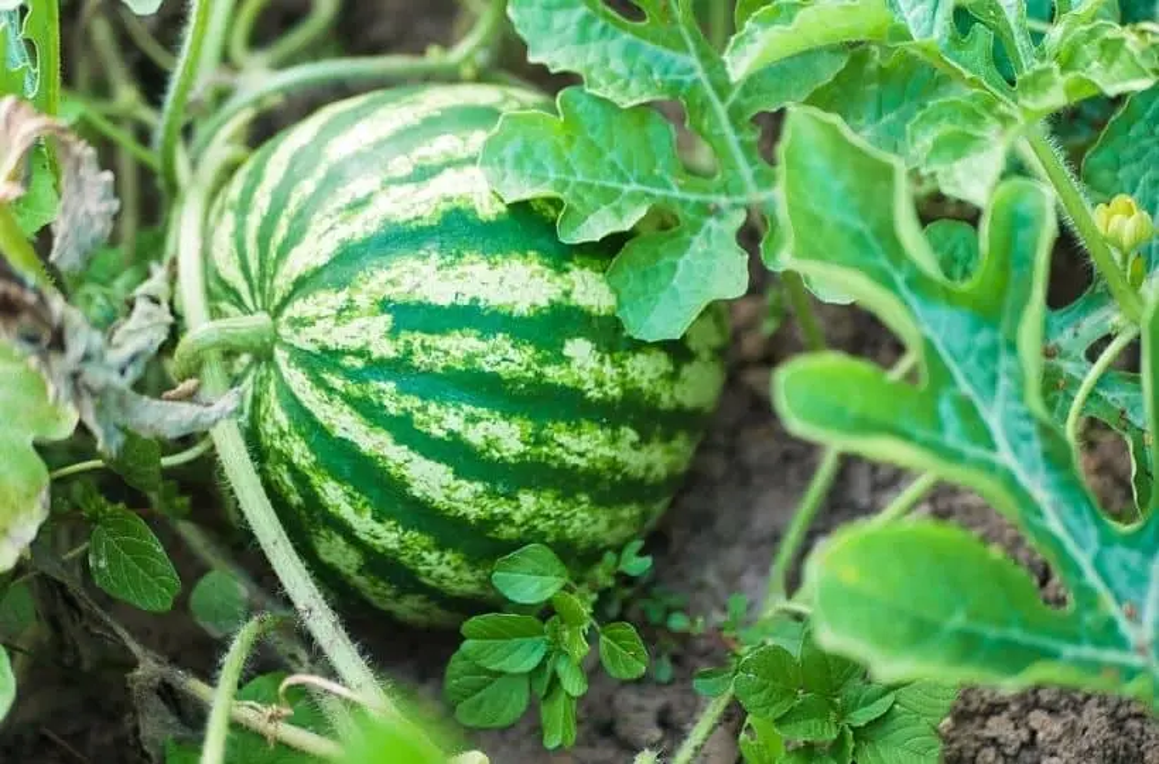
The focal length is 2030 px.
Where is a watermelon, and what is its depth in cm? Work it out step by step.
Position in the image: (440, 356)
Endpoints: (283, 136), (584, 564)
Span in pixels = √((584 − 283)² + (564 − 136)²) = 523 px
Real span ≈ 21.8 cm
Depth = focal length × real span ÷ span in pixels = 2030 × 21.8 ÷ 523 = 84.6 cm
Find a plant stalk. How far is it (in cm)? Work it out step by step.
Position in the image: (1083, 221)
Endpoints: (1031, 130), (1138, 322)
Span in pixels = √((1138 − 1031)² + (322 − 130)²) = 220 px
Real span ≈ 8.4 cm
Depth = focal length × real span ÷ span in pixels = 2030 × 8.4 ÷ 220 = 77.5 cm
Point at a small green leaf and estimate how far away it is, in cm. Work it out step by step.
Position in the image: (132, 562)
Endpoints: (101, 517), (167, 610)
Span in pixels = √((167 − 101)² + (610 − 517)²) = 114 px
Real span ≈ 4.5 cm
Depth = focal length × real span ÷ span in pixels = 2030 × 4.5 ÷ 114 = 80.1 cm
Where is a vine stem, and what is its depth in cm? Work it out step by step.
Position in the image: (245, 466)
Endpoints: (185, 191), (389, 712)
Span in pixels = √((389 − 185)² + (712 − 191)²) = 560 px
Real span ≈ 22.5 cm
Depth = focal length × real span ÷ span in pixels = 2030 × 22.5 ÷ 560 = 81.6 cm
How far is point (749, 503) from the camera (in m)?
1.010
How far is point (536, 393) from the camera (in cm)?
83.1
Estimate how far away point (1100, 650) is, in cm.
64.1
